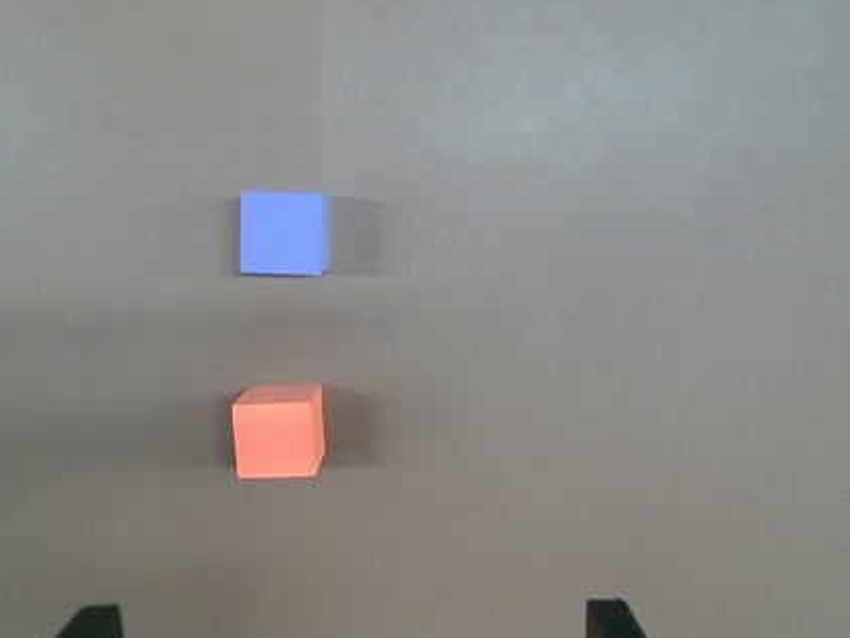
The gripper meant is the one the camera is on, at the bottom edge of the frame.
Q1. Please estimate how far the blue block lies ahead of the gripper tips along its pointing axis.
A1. 43.4 centimetres

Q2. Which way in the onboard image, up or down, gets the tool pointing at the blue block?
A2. Up

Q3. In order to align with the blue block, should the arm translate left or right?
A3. Left

